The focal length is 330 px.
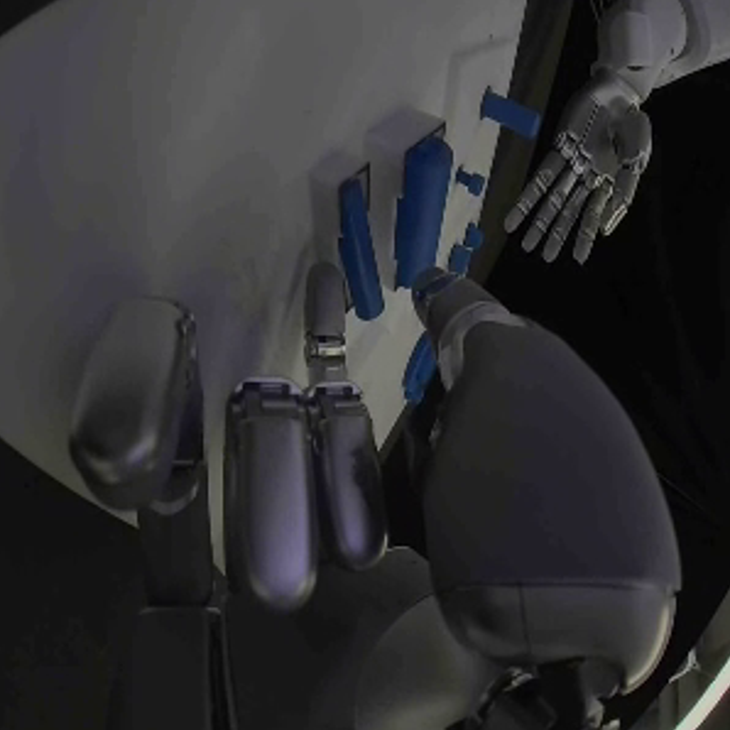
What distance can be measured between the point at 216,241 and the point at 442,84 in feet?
0.400

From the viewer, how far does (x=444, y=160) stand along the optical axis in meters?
0.128

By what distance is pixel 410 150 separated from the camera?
127 mm

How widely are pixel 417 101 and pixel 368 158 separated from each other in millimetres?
35

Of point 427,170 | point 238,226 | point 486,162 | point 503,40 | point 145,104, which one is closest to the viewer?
point 145,104

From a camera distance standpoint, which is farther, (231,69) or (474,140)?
(474,140)

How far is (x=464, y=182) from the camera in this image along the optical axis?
8.15 inches

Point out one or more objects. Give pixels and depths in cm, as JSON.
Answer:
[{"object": "block", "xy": [422, 189], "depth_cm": 13.1}, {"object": "bar", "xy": [358, 246], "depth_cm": 11.6}]

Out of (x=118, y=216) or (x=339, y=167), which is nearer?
(x=118, y=216)

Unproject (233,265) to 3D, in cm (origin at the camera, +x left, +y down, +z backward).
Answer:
(3.8, -2.2, -8.9)

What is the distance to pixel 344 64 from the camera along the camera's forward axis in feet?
0.272

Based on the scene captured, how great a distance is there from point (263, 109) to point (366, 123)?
4.6cm

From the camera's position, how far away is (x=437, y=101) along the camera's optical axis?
137 mm

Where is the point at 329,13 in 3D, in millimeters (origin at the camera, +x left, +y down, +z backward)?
(11, -75, -70)

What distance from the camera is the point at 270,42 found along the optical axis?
62 mm

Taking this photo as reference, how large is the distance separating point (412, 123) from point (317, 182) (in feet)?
0.193

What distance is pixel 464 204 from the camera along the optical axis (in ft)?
0.800

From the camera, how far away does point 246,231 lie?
0.087 metres
